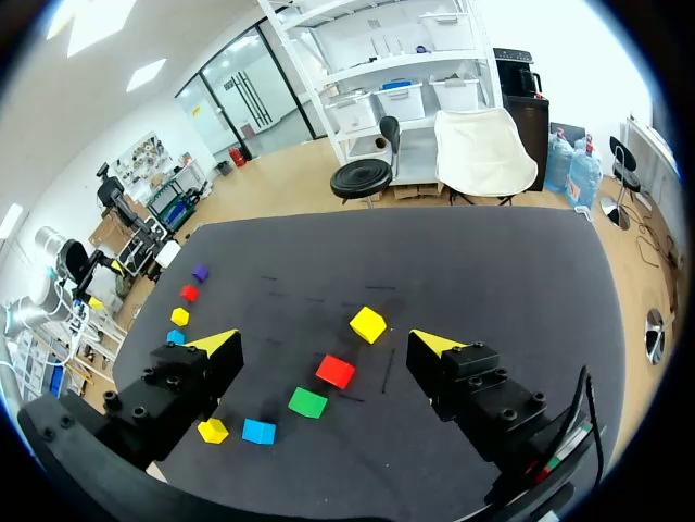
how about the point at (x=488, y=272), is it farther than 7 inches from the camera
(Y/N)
Y.

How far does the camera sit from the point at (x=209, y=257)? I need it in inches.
About 23.3 inches from the camera.

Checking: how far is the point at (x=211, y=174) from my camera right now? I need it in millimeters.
About 4519 millimeters.

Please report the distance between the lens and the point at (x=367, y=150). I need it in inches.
60.5 inches or so.

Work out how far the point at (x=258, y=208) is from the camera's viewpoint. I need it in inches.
The camera is 98.0 inches from the point at (x=258, y=208).

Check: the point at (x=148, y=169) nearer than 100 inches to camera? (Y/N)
N.

